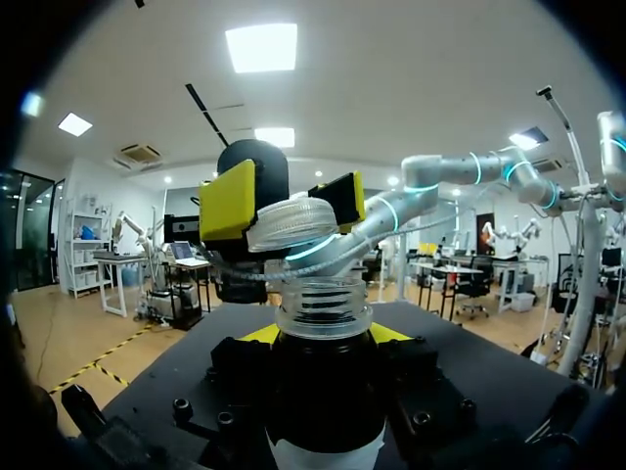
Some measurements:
Prompt: Is point (465,318) farther from the camera than point (347,110)?
Response: Yes.

Prompt: how far between point (347,110) and point (275,84)
Measure in meters.
Response: 0.84

Prompt: From the camera, how far is point (180,157), in meters?
Response: 2.62

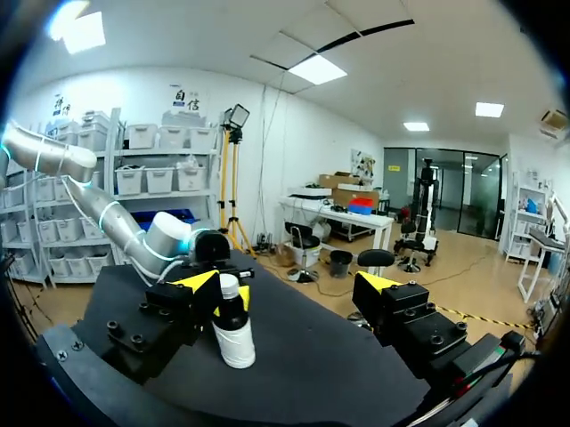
Prompt: Is the bottle at (236,336) farther from the camera than point (290,164)?
Response: No.

Prompt: how far between point (174,94) and the bottle at (236,336)
Measure in meters.
Response: 2.55

Prompt: From the camera, how far is point (207,250), in meters?
Response: 0.32

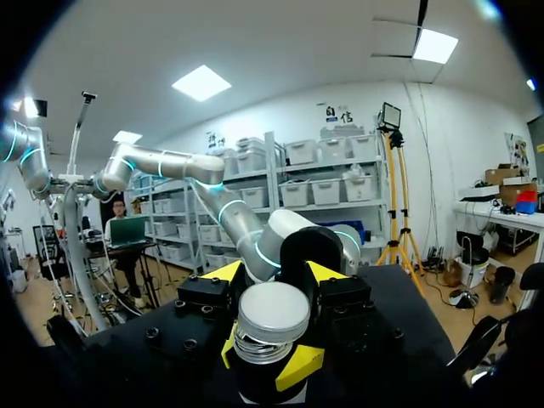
Prompt: Is point (138,128) farther from the camera than point (396,134)?
Response: Yes.

Prompt: how far between point (422,199) and point (396,134)
Measure in meters.
Response: 0.91

Prompt: From the camera, how far is point (209,201), in meters?
Response: 0.53

